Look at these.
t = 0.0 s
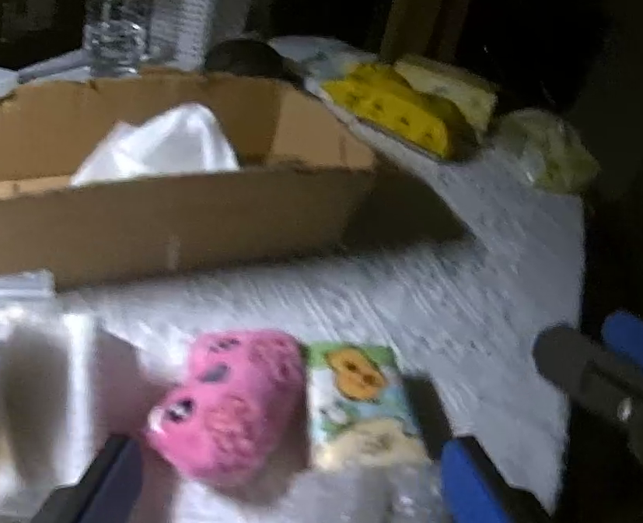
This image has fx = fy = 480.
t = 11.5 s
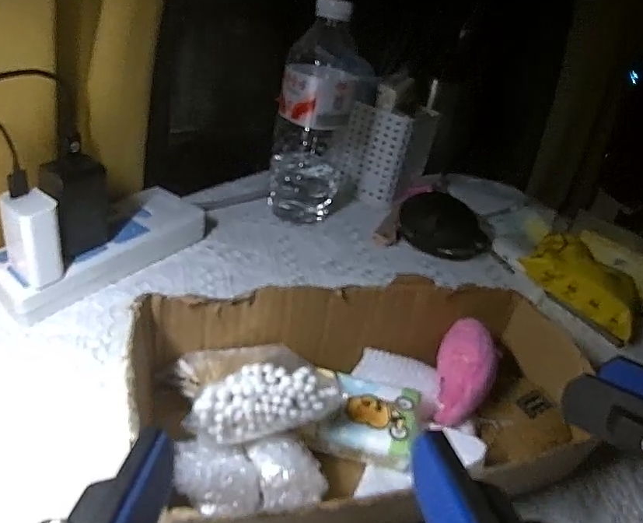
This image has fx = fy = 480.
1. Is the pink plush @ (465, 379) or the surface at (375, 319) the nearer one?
pink plush @ (465, 379)
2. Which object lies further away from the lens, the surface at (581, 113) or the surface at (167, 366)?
surface at (581, 113)
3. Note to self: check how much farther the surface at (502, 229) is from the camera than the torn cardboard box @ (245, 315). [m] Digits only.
0.284
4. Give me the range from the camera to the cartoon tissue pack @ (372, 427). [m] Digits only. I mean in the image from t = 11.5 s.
0.239
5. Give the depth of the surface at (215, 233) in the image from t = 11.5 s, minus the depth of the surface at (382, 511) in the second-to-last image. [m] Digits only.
0.295
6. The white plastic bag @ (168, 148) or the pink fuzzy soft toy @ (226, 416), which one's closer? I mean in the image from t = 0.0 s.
pink fuzzy soft toy
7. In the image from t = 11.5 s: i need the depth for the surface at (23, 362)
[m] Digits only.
0.254
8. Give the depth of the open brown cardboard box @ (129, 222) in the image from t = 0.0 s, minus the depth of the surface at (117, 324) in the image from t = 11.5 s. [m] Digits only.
-0.097
